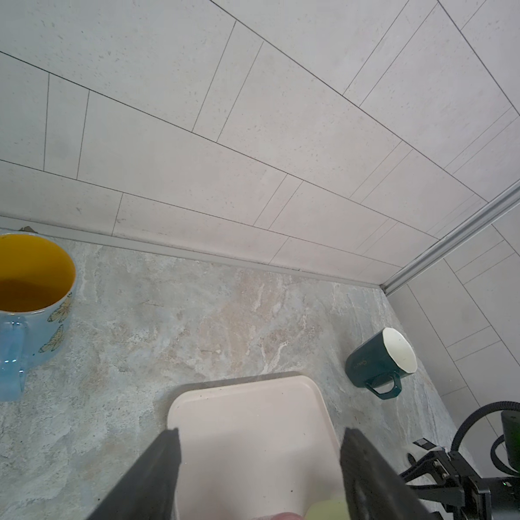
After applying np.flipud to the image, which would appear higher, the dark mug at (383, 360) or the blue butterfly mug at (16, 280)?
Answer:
the dark mug
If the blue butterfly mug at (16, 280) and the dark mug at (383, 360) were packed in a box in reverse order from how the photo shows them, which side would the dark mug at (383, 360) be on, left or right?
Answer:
left
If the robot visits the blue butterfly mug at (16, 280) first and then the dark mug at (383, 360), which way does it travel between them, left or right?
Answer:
right
